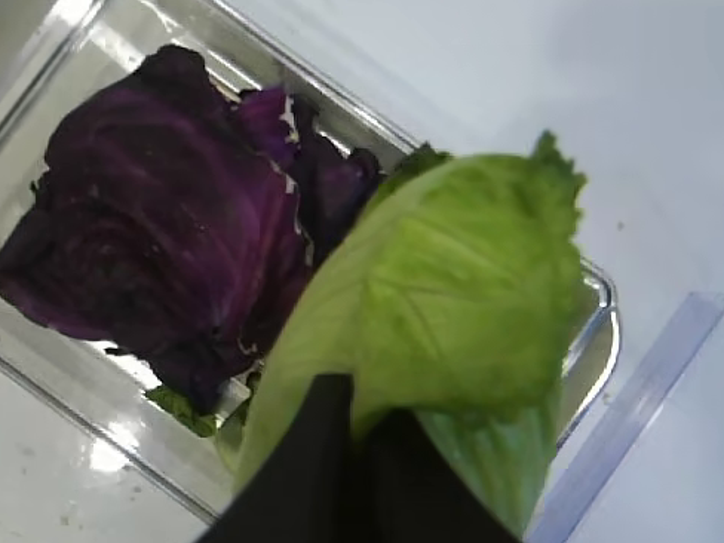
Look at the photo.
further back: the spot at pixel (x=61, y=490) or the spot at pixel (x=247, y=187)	The spot at pixel (x=61, y=490).
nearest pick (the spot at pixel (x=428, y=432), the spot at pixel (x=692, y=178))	The spot at pixel (x=428, y=432).
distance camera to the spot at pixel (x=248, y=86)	27.1 centimeters.
